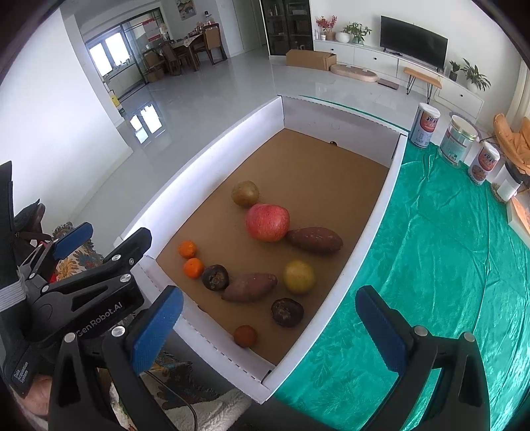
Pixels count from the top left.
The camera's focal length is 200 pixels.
<question>Planning a pinch grasp on the yellow-green fruit at pixel (298, 274): how wide is it? (in cm) Just the number.</question>
<answer>4.1</answer>
<question>Width across the apple at pixel (267, 222), please. (in cm) Just the number.</question>
<answer>6.2</answer>
<question>Can you tell how far the apple at pixel (267, 222) is from the camera? (in cm) Just the number.</question>
<answer>27.8</answer>
